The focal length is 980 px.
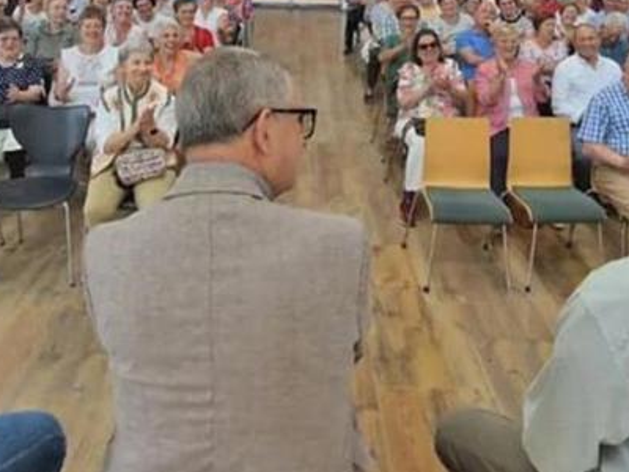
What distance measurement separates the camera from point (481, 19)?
7486 mm

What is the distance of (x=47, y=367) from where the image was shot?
149 inches

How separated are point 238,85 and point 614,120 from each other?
11.5 feet

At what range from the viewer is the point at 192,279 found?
144 centimetres

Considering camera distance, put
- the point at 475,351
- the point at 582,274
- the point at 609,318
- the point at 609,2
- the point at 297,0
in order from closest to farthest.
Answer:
1. the point at 609,318
2. the point at 475,351
3. the point at 582,274
4. the point at 609,2
5. the point at 297,0

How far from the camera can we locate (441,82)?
18.8 feet

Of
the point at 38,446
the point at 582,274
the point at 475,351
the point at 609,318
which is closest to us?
the point at 609,318

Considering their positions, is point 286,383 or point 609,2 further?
point 609,2

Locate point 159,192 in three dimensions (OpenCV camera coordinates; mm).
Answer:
(-708, -198, 4512)

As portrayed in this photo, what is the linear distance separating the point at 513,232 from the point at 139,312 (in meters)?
4.38

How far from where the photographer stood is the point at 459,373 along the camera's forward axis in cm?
381

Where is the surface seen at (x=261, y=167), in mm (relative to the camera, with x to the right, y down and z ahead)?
(-88, -115, 1651)

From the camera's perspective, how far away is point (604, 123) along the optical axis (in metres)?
4.75

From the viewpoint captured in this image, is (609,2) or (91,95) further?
(609,2)

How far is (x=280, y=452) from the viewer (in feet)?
4.89

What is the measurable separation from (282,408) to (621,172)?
3628mm

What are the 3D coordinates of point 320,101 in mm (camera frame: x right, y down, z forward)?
(56, -1303, 9512)

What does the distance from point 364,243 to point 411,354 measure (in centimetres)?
254

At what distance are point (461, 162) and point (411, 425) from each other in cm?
194

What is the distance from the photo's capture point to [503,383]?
147 inches

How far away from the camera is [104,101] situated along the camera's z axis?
15.3ft

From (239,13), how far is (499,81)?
4785 millimetres

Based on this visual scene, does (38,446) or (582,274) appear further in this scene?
(582,274)
